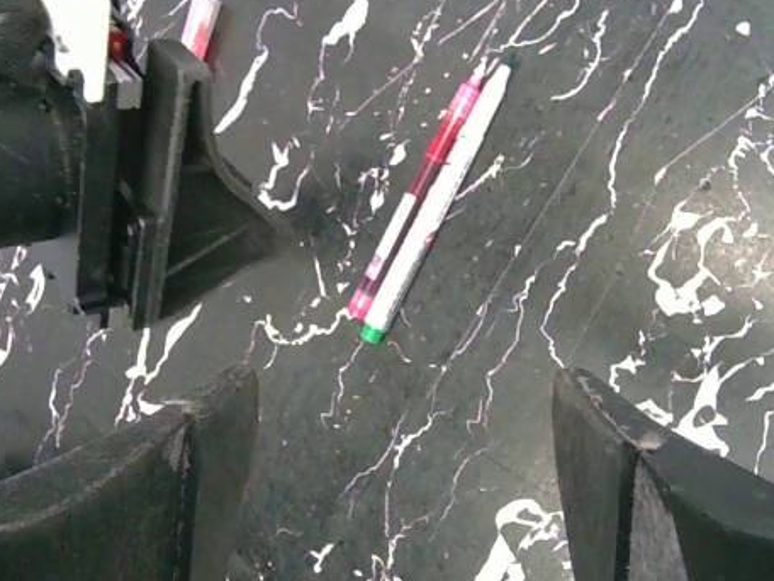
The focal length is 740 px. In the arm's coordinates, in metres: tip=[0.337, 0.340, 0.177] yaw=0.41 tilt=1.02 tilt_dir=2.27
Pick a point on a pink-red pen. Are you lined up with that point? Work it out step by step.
Pink-red pen: at (467, 95)
Where the gripper would land, going straight down: (578, 367)
Gap right in the picture: about -0.041 m
Gap up in the picture: about 0.113 m
Picture right, in the arm's axes = (cos(yaw), sin(yaw)) = (cos(0.41), sin(0.41)) = (0.917, 0.399)
Picture up, in the arm's axes = (-sin(yaw), cos(yaw)) = (-0.399, 0.917)
Move = gap right * picture right + gap up * picture up = -0.041 * (0.917, 0.399) + 0.113 * (-0.399, 0.917) = (-0.083, 0.087) m
Target = tip + move = (0.337, 0.340) + (-0.083, 0.087) = (0.254, 0.427) m
Length of the move = sqrt((-0.083)^2 + 0.087^2) = 0.120 m
Lined up (within 0.02 m)? 0.120 >= 0.02, so no
